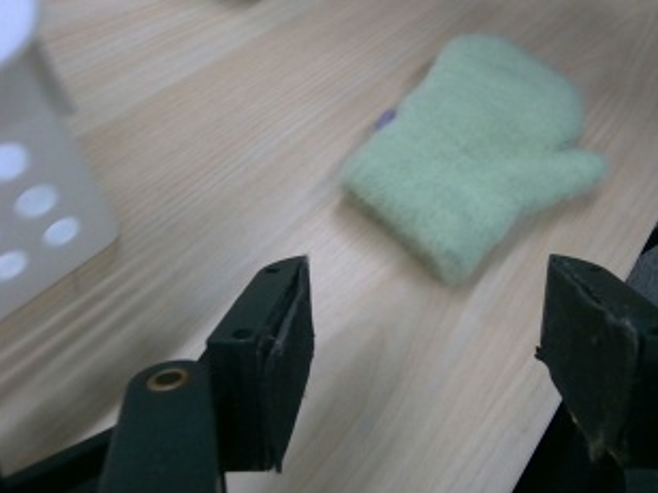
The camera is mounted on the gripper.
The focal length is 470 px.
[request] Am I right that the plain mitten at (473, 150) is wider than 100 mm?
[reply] nope
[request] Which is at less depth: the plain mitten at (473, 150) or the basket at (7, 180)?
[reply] the basket
